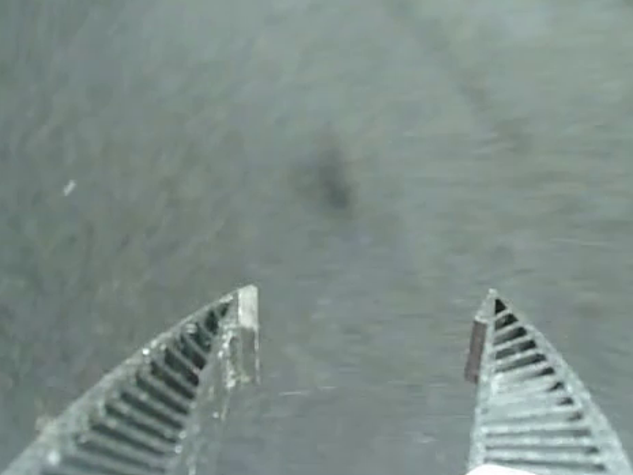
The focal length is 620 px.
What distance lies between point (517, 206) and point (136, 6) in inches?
4.56

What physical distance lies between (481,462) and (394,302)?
7.7 centimetres

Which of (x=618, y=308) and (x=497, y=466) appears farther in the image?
(x=618, y=308)

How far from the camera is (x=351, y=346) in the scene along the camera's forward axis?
6.23 inches

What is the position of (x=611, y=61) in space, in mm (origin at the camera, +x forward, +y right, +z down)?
(173, 82, -49)

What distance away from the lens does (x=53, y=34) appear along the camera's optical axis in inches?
6.44

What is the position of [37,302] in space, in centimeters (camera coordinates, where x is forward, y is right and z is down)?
(15.4, -7.0, 1.6)

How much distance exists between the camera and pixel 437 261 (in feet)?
0.535

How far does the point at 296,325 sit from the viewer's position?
0.158m

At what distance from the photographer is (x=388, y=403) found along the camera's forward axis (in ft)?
0.515

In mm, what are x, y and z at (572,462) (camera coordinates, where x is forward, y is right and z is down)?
(85, 35, 30)

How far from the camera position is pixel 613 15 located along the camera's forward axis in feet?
0.574

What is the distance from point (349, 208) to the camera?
0.163m

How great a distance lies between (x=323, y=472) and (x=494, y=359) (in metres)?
0.068

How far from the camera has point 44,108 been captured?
6.34 inches

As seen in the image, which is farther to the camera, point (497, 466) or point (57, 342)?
point (57, 342)

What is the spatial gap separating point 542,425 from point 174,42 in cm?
13.0

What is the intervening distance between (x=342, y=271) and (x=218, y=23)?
0.246ft

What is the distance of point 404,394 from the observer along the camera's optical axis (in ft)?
0.517

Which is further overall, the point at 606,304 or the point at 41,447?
the point at 606,304

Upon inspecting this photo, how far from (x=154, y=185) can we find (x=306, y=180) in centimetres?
4.0
